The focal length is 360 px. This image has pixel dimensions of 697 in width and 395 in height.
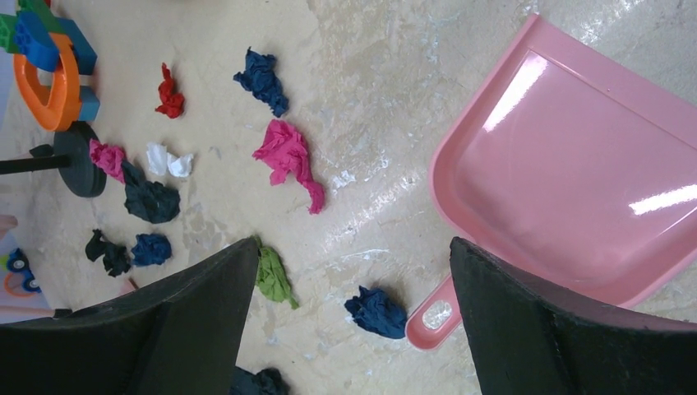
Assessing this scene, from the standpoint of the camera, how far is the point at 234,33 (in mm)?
320

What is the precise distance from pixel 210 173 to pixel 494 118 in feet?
0.939

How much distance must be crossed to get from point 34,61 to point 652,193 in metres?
0.591

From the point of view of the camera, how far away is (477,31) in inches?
8.80

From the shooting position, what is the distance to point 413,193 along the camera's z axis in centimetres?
26.9

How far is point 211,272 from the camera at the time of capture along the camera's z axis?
10.2cm

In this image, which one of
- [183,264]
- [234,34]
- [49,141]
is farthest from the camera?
[49,141]

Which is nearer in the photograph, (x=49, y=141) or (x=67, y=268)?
(x=49, y=141)

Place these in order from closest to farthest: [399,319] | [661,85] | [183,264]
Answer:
[661,85], [399,319], [183,264]

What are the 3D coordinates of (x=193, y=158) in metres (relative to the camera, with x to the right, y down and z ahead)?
(-0.175, -0.048, 0.385)

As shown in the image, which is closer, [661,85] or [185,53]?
[661,85]

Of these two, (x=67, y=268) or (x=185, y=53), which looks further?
(x=67, y=268)

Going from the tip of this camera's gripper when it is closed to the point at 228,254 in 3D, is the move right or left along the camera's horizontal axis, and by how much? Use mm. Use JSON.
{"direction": "left", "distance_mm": 40}

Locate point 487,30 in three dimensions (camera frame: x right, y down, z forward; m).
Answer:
(0.083, -0.107, 0.220)

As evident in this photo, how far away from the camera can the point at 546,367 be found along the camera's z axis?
2.83 inches

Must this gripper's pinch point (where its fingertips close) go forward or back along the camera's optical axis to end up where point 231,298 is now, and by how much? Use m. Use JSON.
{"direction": "back", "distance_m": 0.031}

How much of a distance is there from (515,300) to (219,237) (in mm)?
359

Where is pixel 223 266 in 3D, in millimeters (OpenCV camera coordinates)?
(-41, 20, 110)

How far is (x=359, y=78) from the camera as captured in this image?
270mm

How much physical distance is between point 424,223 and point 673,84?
0.162 m

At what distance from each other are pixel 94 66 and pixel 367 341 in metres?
0.466

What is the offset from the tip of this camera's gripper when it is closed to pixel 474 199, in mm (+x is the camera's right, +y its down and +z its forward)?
(85, -28, 99)

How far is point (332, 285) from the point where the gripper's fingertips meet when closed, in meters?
0.187

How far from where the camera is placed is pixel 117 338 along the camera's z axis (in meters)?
0.062

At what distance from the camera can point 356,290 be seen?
315mm

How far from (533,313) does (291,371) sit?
14.18 inches

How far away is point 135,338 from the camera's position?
6.7 centimetres
